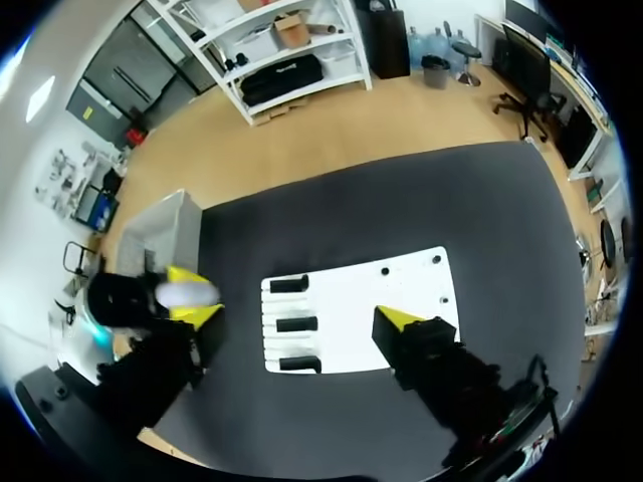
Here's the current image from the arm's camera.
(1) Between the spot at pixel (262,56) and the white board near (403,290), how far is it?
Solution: ~1.705m
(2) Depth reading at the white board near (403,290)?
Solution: ~0.272m
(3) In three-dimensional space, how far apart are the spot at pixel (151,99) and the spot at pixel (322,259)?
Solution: ~4.060m
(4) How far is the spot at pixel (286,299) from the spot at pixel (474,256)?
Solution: ~0.305m
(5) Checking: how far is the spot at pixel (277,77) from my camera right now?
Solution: ~1.445m
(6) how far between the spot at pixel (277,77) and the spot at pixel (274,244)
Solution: ~1.742m
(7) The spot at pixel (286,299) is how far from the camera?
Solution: ~0.324m
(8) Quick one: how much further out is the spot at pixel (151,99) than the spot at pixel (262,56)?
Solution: ~1.173m
